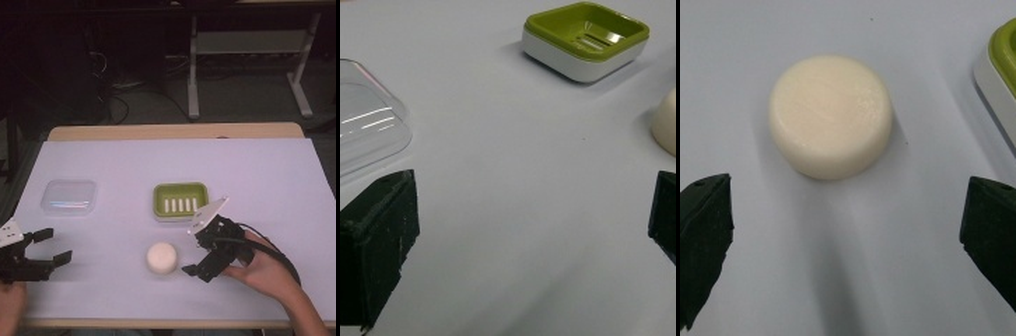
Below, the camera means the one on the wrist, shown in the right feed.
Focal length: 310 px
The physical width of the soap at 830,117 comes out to 6.1 cm.
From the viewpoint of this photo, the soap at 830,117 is 14.9 cm away.
